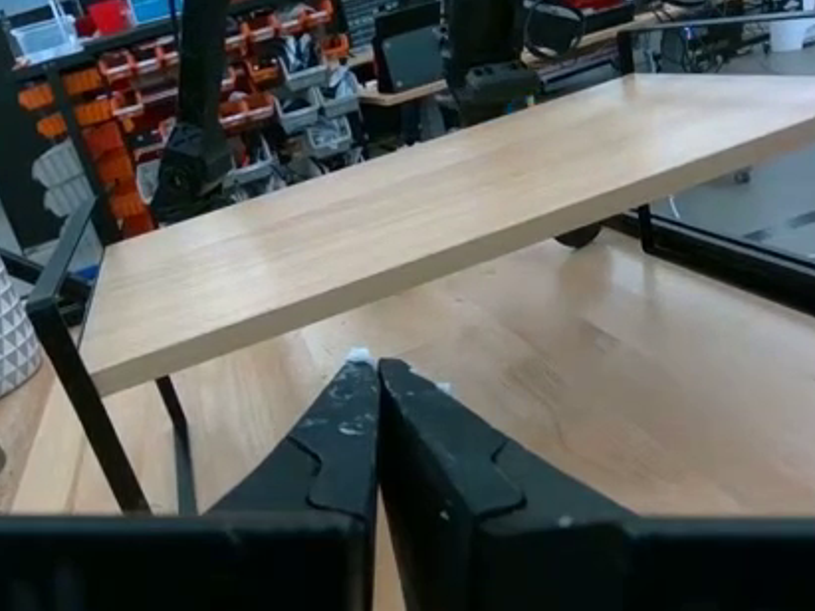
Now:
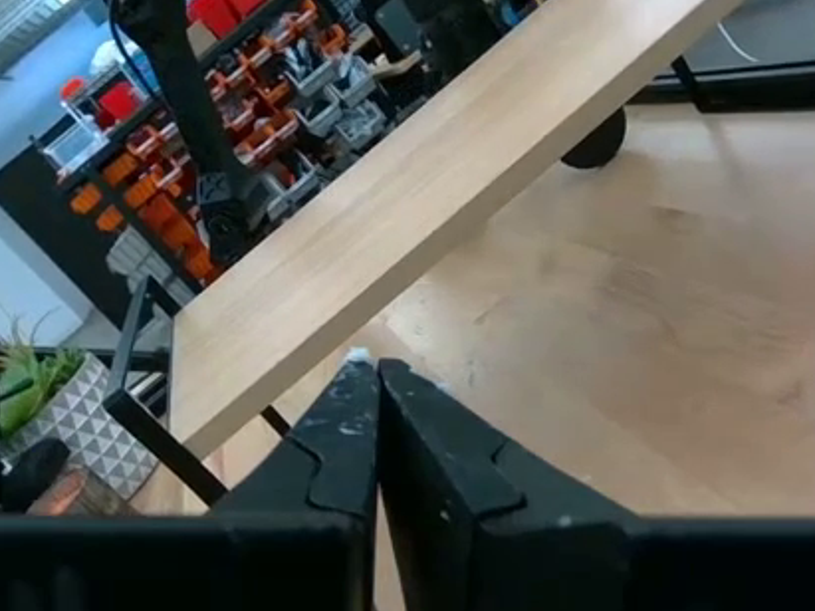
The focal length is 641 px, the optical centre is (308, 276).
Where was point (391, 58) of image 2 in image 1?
[381, 88]
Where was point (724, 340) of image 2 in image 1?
[604, 456]
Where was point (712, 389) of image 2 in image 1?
hidden
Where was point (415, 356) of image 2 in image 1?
[318, 372]
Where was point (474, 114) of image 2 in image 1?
[469, 171]
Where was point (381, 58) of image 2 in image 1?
[372, 84]
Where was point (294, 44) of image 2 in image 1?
[298, 36]
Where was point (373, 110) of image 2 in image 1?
[346, 128]
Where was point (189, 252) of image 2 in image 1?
[118, 190]
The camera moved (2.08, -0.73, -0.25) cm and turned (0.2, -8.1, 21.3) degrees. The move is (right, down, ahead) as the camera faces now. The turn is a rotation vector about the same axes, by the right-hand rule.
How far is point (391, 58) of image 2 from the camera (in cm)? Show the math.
Match in image 1: (381, 88)
Lens distortion: small
Without the rotation = (381, 88) rotated by (-0.2, 8.1, -21.3) degrees = (397, 56)
Parallax in x = 397 - 391 = 6 px, too small to triangulate
Depth: about 235.3 cm
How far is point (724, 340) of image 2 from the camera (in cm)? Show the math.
Match in image 1: (604, 456)
Lens distortion: small
Without the rotation = (604, 456) rotated by (-0.2, 8.1, -21.3) degrees = (772, 326)
Parallax in x = 772 - 724 = 48 px
Pixels from centre = 772 - 308 = 464 px
Depth = (focal length * move right - pixels from centre * move ahead) / parallax = (641 * 2.08 - 464 * (-0.25)) / 48 = (1333.28 - (-116)) / 48 = 1449.28 / 48 = 30.2 cm
